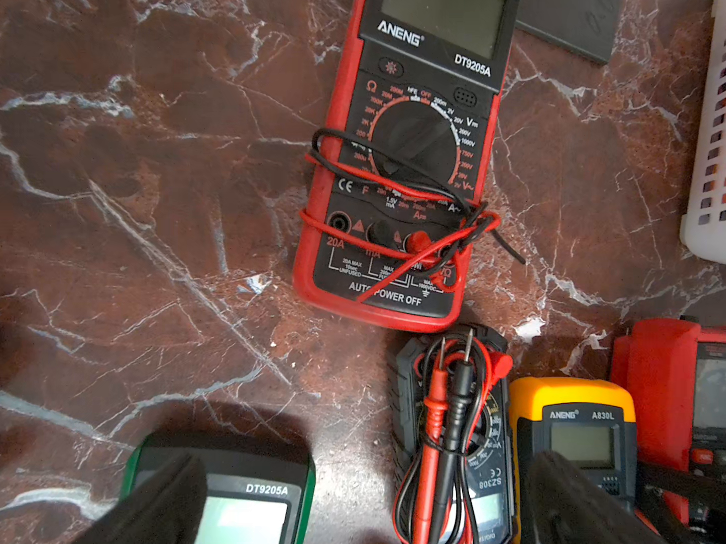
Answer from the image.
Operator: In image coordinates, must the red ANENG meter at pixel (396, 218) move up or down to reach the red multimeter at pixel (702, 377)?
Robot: down
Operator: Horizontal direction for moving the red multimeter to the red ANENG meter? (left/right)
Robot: left
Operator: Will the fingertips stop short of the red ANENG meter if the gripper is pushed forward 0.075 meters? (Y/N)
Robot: Y
